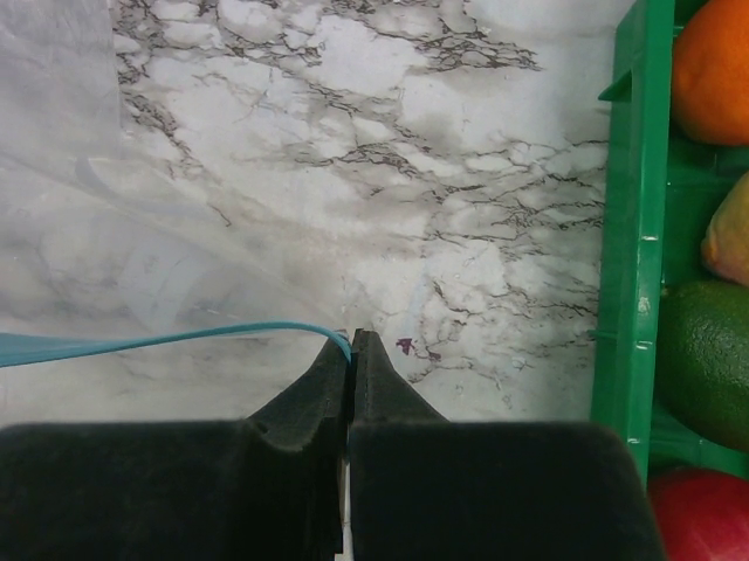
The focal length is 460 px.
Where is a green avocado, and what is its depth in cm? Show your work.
Pixel: (703, 320)
Endpoints: (702, 282), (702, 435)
Span in pixels = 435 - 282 = 153 px
Physical span: about 6.8 cm
Depth = focal length * physical span / span in pixels = 460 * 6.8 / 153 = 20.4 cm
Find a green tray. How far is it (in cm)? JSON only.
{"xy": [644, 195], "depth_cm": 18.7}
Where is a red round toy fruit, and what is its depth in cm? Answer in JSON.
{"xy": [700, 505], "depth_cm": 19.1}
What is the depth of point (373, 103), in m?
0.255
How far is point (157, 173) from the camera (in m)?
0.257
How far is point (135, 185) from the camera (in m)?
0.257
